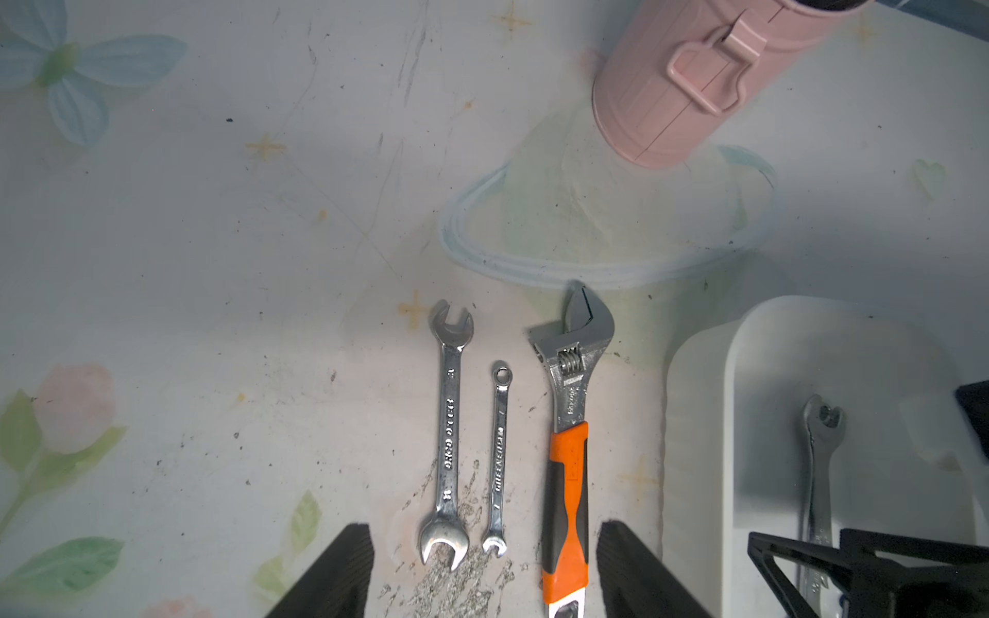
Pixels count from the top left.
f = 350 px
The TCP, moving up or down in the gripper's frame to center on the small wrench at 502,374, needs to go 43 mm down.
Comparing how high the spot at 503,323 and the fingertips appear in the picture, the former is higher.
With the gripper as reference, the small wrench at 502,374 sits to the right.
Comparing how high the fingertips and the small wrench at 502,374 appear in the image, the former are lower.
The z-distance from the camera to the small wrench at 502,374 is 229 mm.
